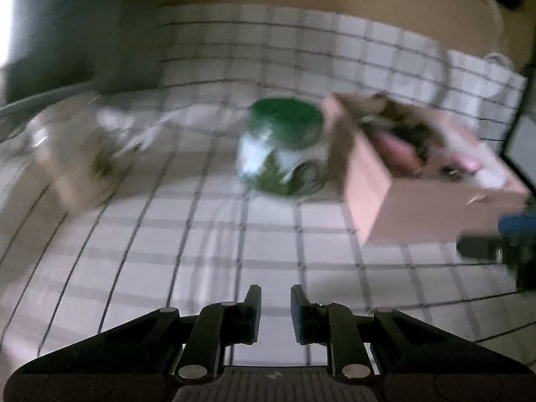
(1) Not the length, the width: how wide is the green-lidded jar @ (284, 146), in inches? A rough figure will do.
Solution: Looks like 3 inches.
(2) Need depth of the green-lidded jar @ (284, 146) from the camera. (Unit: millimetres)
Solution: That's 199 millimetres.
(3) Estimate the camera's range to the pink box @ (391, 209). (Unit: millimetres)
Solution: 194 millimetres from the camera.
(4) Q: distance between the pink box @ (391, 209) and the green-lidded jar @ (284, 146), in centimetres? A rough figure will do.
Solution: roughly 9 centimetres
